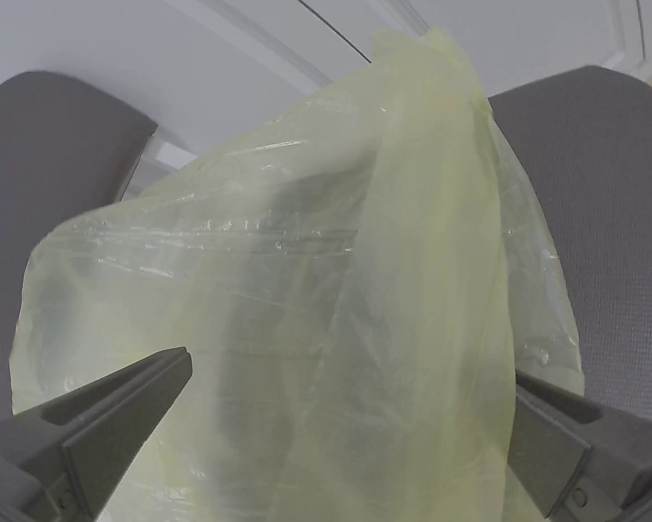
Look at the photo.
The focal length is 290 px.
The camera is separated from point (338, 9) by 22.3 cm.
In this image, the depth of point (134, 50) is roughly 21.8 cm.
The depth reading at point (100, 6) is 16.9 cm.
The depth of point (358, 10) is 22.6 cm.
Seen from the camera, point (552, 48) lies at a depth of 26.5 cm.
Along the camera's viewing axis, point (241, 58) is 25.3 cm out.
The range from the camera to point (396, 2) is 22.1 cm.
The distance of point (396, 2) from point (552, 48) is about 24.4 cm.
